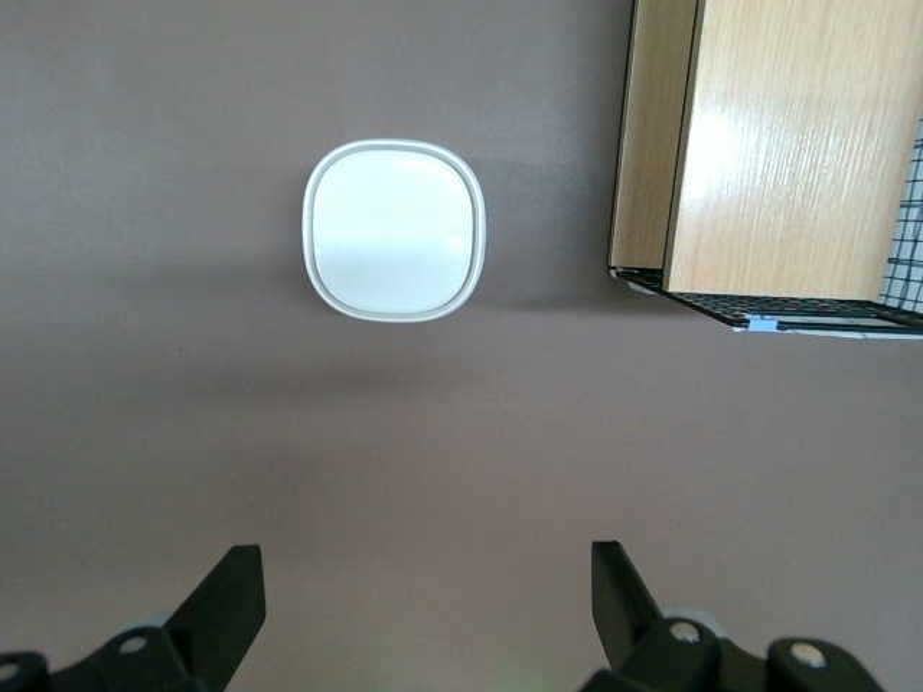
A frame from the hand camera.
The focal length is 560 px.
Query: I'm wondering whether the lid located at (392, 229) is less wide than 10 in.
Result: Yes
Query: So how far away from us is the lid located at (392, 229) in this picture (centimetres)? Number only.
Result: 39.6
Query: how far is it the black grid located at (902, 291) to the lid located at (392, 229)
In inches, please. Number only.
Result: 14.0
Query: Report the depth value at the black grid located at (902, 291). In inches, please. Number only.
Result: 14.9
